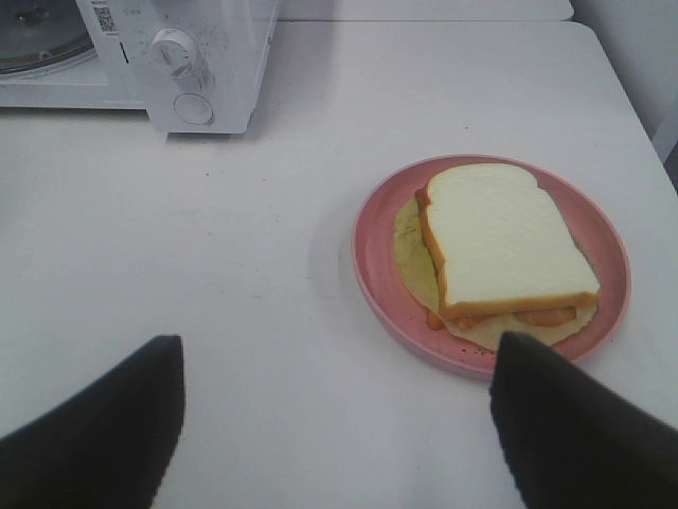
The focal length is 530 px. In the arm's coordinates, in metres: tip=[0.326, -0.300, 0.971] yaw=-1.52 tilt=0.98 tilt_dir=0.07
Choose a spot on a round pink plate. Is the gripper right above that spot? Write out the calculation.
Round pink plate: pixel (374, 247)
Spot straight below the gripper: below the image
Gap right in the image ≈ 0.031 m
Gap up in the image ≈ 0.198 m
Image right, in the arm's axes = (cos(yaw), sin(yaw)) = (cos(-1.52), sin(-1.52)) = (0.051, -0.999)
Image up, in the arm's axes = (-sin(yaw), cos(yaw)) = (0.999, 0.051)
Move = gap right * image right + gap up * image up = 0.031 * (0.051, -0.999) + 0.198 * (0.999, 0.051) = (0.199, -0.021) m
New position = tip + move = (0.326, -0.300) + (0.199, -0.021) = (0.525, -0.321) m
Distance to move = sqrt(0.199^2 + (-0.021)^2) = 0.200 m
Lined up (within 0.02 m)? 0.200 >= 0.02, so no
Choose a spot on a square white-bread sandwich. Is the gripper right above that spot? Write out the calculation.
Square white-bread sandwich: pixel (507, 249)
Spot straight below the gripper: below the image
Gap right in the image ≈ 0.124 m
Gap up in the image ≈ 0.168 m
Image right, in the arm's axes = (cos(yaw), sin(yaw)) = (cos(-1.52), sin(-1.52)) = (0.051, -0.999)
Image up, in the arm's axes = (-sin(yaw), cos(yaw)) = (0.999, 0.051)
Move = gap right * image right + gap up * image up = 0.124 * (0.051, -0.999) + 0.168 * (0.999, 0.051) = (0.174, -0.115) m
New position = tip + move = (0.326, -0.300) + (0.174, -0.115) = (0.500, -0.415) m
Distance to move = sqrt(0.174^2 + (-0.115)^2) = 0.209 m
Lined up (within 0.02 m)? 0.209 >= 0.02, so no
